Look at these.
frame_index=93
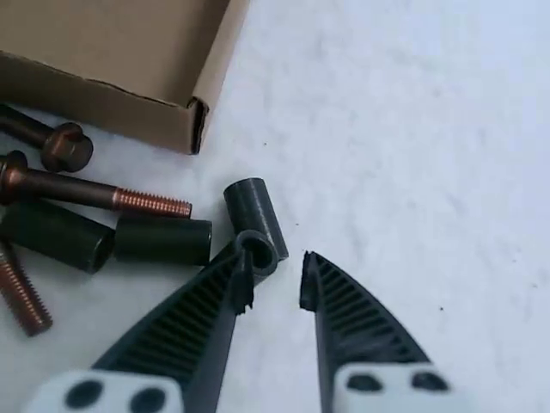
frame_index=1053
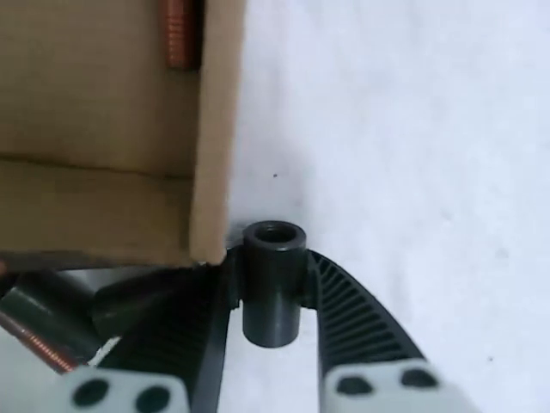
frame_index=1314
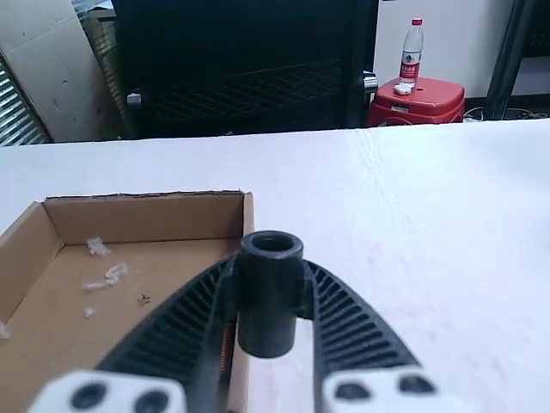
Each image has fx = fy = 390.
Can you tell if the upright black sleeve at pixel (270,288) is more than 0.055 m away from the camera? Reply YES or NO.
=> YES
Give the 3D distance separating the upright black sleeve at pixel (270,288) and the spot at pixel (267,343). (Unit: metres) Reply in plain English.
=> Between the upright black sleeve at pixel (270,288) and the spot at pixel (267,343), the distance is 0.022 m.
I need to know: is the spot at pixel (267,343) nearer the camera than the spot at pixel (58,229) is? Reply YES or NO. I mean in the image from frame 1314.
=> YES
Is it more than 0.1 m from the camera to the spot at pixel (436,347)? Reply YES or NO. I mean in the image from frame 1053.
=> YES
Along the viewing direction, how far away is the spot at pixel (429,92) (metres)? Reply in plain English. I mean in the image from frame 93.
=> The spot at pixel (429,92) appears at a camera distance of 0.218 m.
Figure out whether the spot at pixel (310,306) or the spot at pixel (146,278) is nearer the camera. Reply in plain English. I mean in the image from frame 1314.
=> Of the spot at pixel (146,278) and the spot at pixel (310,306), the one in front from the camera's view is the spot at pixel (310,306).
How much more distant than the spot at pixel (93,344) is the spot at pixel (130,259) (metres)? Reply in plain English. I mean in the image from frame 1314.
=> The camera's distance to the spot at pixel (130,259) is greater than its distance to the spot at pixel (93,344) by 0.063 m.
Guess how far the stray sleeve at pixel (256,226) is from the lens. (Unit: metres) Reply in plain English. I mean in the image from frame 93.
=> The stray sleeve at pixel (256,226) is at a depth of 0.158 m.
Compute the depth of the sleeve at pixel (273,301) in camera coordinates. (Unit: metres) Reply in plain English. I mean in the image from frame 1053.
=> The sleeve at pixel (273,301) is at a depth of 0.122 m.
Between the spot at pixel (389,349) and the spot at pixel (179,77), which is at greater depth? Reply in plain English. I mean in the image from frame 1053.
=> Seen from the camera, of the spot at pixel (389,349) and the spot at pixel (179,77) the further one is the spot at pixel (179,77).
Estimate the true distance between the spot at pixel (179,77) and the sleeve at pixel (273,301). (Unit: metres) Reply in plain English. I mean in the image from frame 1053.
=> The distance separating the spot at pixel (179,77) and the sleeve at pixel (273,301) is roughly 0.075 m.
